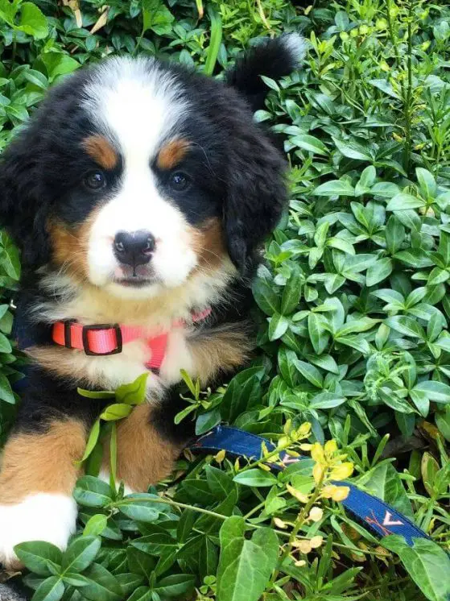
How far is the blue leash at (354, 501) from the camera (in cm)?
42.6
